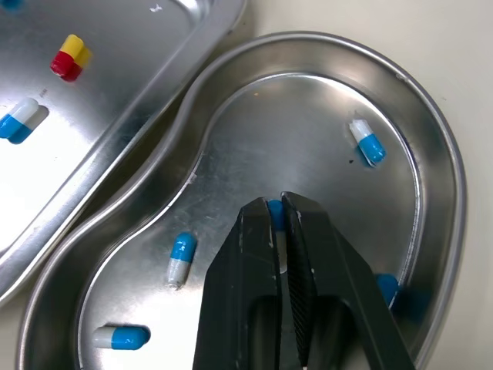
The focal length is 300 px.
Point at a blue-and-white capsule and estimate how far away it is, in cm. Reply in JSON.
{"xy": [106, 337], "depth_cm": 10.5}
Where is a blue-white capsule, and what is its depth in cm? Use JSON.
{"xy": [373, 152], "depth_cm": 12.2}
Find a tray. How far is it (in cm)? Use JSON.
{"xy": [259, 130], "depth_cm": 13.1}
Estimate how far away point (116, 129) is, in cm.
11.2
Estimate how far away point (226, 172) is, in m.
0.126
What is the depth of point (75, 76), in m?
0.147
